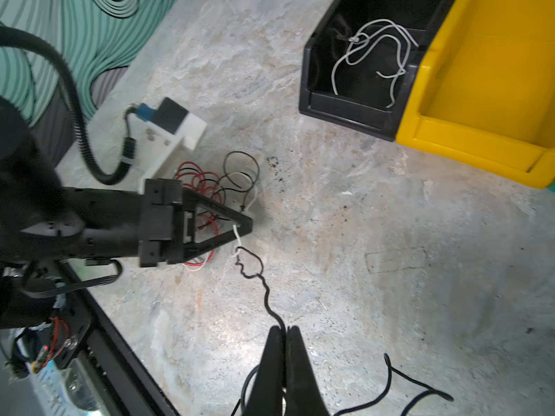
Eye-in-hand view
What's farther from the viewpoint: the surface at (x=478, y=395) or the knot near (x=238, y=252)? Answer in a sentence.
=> The knot near (x=238, y=252) lies farther out.
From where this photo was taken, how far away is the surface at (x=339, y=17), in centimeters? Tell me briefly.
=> Somewhere near 26.7 cm.
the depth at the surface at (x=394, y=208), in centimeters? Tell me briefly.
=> Roughly 24.2 cm.
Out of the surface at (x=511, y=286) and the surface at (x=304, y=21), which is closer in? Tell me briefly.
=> The surface at (x=511, y=286), it seems.
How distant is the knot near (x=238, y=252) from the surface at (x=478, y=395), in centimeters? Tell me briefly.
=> Around 24.7 cm.
